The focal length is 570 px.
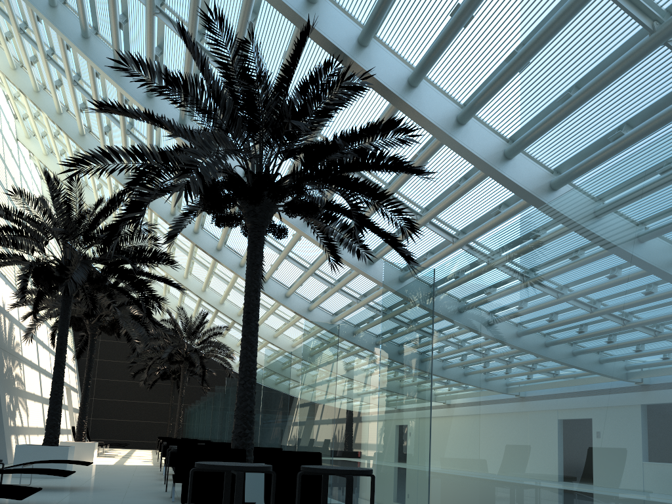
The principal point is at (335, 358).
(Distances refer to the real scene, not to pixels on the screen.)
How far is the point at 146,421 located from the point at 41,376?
1448 centimetres

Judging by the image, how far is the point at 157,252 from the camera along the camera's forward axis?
45.7 feet

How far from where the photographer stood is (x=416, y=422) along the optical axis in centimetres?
507

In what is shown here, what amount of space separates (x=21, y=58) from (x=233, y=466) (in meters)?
19.7

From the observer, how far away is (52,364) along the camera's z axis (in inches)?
1007

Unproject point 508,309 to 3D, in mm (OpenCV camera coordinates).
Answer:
(1242, -354, 4127)

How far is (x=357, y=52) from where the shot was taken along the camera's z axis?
863 centimetres

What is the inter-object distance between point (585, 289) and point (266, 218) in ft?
19.0

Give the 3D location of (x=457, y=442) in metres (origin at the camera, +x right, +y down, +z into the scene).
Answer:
(0.98, 0.68, 4.65)

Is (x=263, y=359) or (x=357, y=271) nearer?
(x=357, y=271)

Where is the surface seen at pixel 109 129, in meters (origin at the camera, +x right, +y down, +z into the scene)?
(-7.15, -7.22, 18.04)

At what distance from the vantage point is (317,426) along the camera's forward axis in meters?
7.72

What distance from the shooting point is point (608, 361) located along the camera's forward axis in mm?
3170

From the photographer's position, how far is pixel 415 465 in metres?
5.02

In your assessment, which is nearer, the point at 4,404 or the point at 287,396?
the point at 287,396

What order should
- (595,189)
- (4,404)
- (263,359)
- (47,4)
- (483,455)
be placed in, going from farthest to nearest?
(263,359)
(4,404)
(47,4)
(483,455)
(595,189)

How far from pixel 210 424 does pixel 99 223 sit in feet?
31.3

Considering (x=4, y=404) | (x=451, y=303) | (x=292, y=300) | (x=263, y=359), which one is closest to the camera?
(x=451, y=303)

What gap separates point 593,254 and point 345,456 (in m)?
4.52

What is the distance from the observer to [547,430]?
3.60 metres

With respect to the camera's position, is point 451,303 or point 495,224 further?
point 495,224

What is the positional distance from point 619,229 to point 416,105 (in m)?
6.50

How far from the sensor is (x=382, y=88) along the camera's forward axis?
8.79 metres
